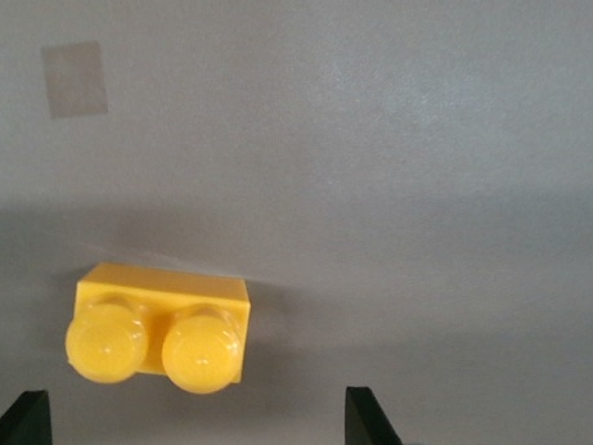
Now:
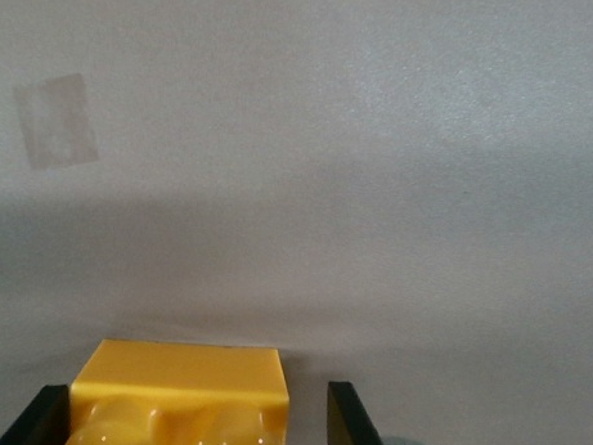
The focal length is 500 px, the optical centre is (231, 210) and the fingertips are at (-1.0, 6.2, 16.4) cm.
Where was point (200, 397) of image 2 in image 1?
[178, 299]
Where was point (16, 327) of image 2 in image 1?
[29, 248]
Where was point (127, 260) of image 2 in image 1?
[126, 198]
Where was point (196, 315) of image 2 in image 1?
[179, 247]
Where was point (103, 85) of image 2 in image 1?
[116, 52]
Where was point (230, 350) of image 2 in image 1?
[206, 276]
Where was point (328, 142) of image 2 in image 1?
[296, 111]
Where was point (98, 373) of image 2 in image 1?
[98, 278]
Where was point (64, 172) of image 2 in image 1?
[78, 121]
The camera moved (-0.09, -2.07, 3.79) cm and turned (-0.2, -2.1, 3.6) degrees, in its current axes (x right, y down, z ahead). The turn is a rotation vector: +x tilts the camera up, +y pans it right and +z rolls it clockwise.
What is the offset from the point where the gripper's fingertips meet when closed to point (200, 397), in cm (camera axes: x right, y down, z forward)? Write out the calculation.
In image 1: (178, 299)
Lens distortion: small
Corrected for the turn = (178, 299) rotated by (0.2, 2.1, -3.6) degrees = (202, 300)
Parallax in y = 300 - 397 = -97 px
Pixels from centre = 300 - 210 = 90 px
Depth = (focal length * move down - pixels from centre * move ahead) / parallax = (500 * (-2.07) - 90 * 3.79) / (-97) = (-1035 - 341.1) / (-97) = -1376.1 / (-97) = 14.2 cm
Right of the camera = (x - centre x) * depth / focal length = (200 - 231) * 14.2 / 500 = -0.9 cm
Down from the camera = (y - centre y) * depth / focal length = (397 - 210) * 14.2 / 500 = 5.3 cm
Offset = (right, down, depth) - fingertips = (-0.9, 5.3, 14.2) - (-1.0, 6.2, 16.4) = (0.1, -0.9, -2.2) cm
Between the fingers? maybe
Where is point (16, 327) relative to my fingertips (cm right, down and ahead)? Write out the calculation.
In image 1: (29, 248)
Lens distortion: small
Corrected for the turn = (29, 248) rotated by (0.2, 2.1, -3.6) degrees = (53, 258)
Parallax in y = 258 - 327 = -69 px
Pixels from centre = 258 - 210 = 48 px
Depth = (focal length * move down - pixels from centre * move ahead) / parallax = (500 * (-2.07) - 48 * 3.79) / (-69) = (-1035 - 181.92) / (-69) = -1216.92 / (-69) = 17.6 cm
Right of the camera = (x - centre x) * depth / focal length = (16 - 231) * 17.6 / 500 = -7.6 cm
Down from the camera = (y - centre y) * depth / focal length = (327 - 210) * 17.6 / 500 = 4.1 cm
Offset = (right, down, depth) - fingertips = (-7.6, 4.1, 17.6) - (-1.0, 6.2, 16.4) = (-6.6, -2.1, 1.2) cm
Between the fingers? no
